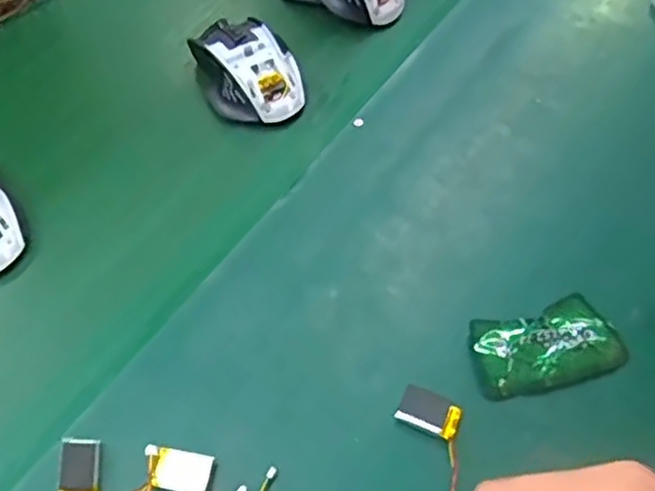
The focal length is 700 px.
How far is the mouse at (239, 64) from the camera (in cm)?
54.7
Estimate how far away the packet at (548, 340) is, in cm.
39.5
